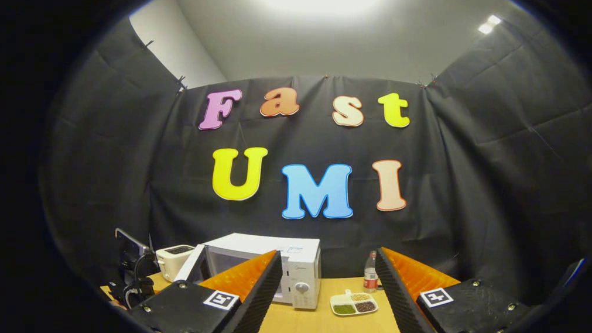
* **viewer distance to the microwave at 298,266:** 47.7 centimetres
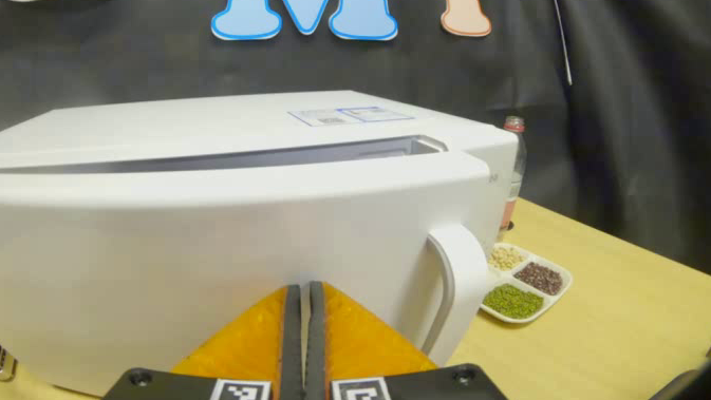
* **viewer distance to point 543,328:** 35.5 centimetres
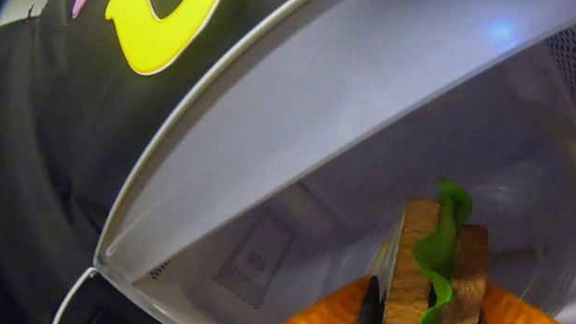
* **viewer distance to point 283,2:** 35.7 centimetres
